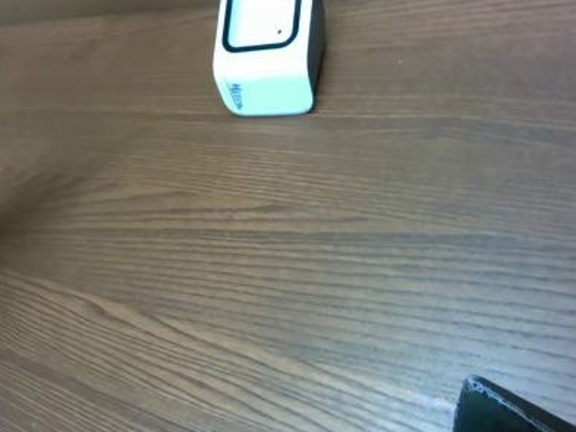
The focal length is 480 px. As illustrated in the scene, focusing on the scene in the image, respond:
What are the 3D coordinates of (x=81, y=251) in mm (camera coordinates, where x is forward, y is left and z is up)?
(449, 206, -35)

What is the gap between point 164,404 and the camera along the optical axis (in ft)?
1.164

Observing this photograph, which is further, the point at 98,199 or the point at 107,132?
the point at 107,132

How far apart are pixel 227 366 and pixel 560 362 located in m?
0.217

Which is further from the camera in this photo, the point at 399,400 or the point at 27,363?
the point at 27,363

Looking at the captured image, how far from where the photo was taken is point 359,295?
360 millimetres

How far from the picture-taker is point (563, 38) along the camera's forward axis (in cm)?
42.1

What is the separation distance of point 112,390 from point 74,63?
1.451 feet

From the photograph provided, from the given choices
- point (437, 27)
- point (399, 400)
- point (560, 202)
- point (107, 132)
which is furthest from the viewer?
point (107, 132)

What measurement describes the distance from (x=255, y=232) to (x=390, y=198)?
4.44 inches

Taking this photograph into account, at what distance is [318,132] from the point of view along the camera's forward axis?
1.447 ft

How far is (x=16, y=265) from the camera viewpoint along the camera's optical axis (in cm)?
46.3

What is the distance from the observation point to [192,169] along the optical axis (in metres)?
0.461

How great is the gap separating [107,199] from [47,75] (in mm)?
264

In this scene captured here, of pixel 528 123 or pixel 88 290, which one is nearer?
pixel 528 123

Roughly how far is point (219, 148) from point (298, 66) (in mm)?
111

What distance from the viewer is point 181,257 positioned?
1.362 ft

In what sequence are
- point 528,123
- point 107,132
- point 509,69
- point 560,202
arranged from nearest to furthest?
point 560,202, point 528,123, point 509,69, point 107,132

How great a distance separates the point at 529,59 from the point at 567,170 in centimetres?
11.0

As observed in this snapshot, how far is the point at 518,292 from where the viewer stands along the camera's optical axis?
33.5 cm

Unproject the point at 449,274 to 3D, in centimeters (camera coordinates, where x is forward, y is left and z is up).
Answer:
(35.1, -11.1, -4.2)

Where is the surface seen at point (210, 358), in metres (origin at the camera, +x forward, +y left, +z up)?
(0.364, 0.061, -0.111)

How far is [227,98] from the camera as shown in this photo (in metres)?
0.455
